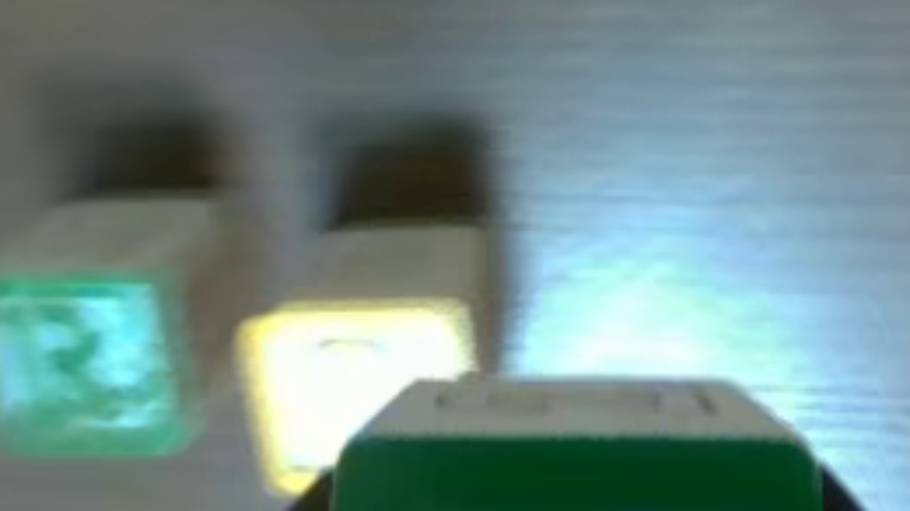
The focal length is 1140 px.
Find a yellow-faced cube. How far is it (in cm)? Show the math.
Location: (376, 327)
Edges: (251, 408), (484, 241)
Size in the image = √((484 - 251)² + (408 - 241)²) = 287 px
Actual size ≈ 4.2 cm
Distance from the camera = focal length · actual size / size in the image = 1140 · 4.2 / 287 = 16.7 cm
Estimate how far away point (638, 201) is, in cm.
17.9
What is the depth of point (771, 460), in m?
0.071
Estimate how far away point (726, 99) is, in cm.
17.3
